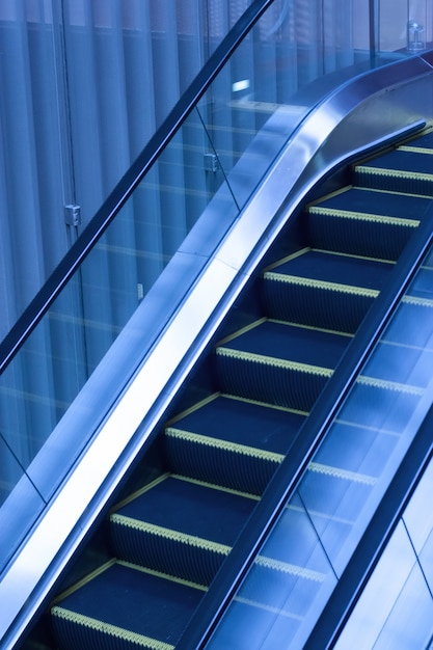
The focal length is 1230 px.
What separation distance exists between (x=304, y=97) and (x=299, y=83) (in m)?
0.17

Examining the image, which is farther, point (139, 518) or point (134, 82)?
point (134, 82)

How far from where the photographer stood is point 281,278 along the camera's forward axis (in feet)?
19.8

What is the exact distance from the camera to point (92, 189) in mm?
7621

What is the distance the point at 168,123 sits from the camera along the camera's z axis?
19.2 feet

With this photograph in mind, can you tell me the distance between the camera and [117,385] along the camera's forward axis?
5.56m

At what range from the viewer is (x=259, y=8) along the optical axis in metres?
6.37

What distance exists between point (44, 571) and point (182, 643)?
3.44 ft

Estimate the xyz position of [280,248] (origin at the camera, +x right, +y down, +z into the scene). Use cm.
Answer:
(33, -39, 628)

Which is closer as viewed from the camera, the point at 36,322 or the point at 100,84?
the point at 36,322

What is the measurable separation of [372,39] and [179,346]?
2.85 metres

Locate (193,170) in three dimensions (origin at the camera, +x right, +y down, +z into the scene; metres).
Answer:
(-0.11, -0.74, 5.95)

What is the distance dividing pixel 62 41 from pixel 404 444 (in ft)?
12.2

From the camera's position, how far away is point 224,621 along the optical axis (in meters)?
4.27

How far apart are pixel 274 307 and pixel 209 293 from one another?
0.43 meters

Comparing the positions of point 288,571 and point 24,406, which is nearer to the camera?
point 288,571

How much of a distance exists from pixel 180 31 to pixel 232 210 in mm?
2399

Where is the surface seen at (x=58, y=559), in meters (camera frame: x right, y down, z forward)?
(-0.65, 0.97, 5.11)

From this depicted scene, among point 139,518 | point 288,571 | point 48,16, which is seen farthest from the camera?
point 48,16

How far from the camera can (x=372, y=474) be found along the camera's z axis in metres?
4.62

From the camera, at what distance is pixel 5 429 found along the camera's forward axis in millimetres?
5188

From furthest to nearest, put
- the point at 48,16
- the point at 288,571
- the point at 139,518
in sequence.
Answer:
the point at 48,16
the point at 139,518
the point at 288,571

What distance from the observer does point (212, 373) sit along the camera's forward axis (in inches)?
230
